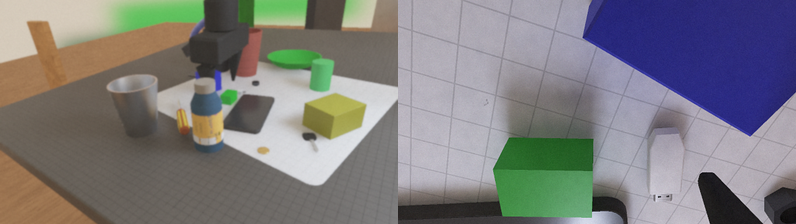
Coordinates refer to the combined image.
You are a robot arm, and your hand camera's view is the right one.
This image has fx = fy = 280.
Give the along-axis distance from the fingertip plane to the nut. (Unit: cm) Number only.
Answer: 1.7
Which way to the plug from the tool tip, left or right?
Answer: right
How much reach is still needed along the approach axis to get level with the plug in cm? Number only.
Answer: 1.7
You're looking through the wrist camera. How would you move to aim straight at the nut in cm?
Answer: 10.0 to the right; 3.3 down
